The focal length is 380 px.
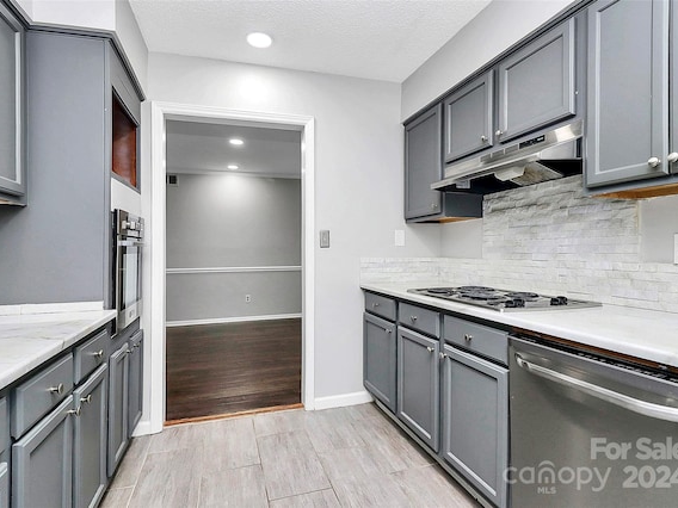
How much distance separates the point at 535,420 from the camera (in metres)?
1.39

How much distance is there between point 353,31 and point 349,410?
2.56 metres

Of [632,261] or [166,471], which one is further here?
[166,471]

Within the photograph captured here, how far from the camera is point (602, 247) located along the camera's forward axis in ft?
5.99

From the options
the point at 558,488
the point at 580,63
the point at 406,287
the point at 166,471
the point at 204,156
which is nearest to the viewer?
the point at 558,488

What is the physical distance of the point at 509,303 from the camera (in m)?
1.64

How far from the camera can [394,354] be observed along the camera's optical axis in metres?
2.44

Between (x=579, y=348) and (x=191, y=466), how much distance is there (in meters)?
1.98

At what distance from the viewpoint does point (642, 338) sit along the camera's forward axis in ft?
3.68

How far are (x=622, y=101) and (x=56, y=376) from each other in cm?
219

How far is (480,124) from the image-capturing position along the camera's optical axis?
85.8 inches

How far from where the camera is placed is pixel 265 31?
2.30 meters

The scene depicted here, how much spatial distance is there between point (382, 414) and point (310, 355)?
662mm

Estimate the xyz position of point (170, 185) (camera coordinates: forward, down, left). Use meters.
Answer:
(5.87, -1.07, 2.64)

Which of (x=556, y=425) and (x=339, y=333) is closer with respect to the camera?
(x=556, y=425)

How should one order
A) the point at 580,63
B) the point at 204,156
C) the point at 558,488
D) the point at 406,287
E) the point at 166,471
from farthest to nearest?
the point at 204,156 → the point at 406,287 → the point at 166,471 → the point at 580,63 → the point at 558,488

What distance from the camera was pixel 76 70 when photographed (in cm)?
172

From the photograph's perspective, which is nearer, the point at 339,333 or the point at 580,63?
the point at 580,63

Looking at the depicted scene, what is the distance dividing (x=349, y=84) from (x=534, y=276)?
6.27 ft

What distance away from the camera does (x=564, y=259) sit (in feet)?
6.66

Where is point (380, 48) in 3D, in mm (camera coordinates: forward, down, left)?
(2527, -1368, -272)

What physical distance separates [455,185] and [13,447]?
225cm

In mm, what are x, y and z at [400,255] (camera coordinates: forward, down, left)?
(3037, 14, -488)
